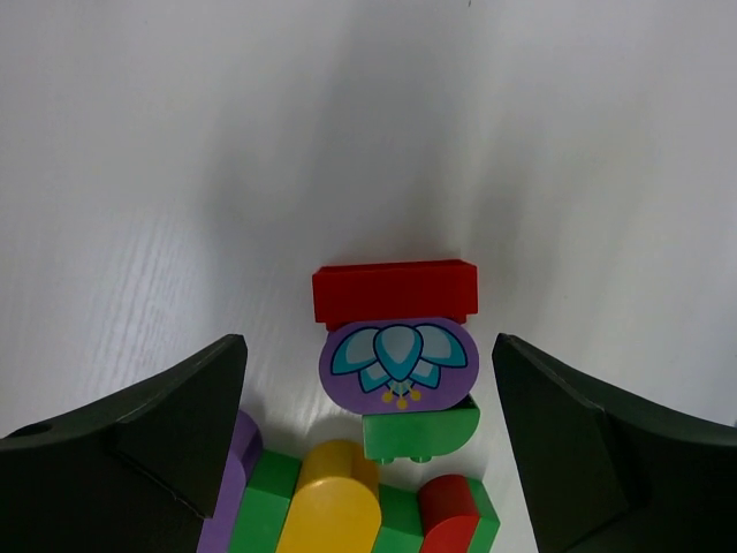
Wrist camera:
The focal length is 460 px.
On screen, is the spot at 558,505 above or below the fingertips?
below
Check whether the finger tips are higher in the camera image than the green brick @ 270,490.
yes
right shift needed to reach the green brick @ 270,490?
no
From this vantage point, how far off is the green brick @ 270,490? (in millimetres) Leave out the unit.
186
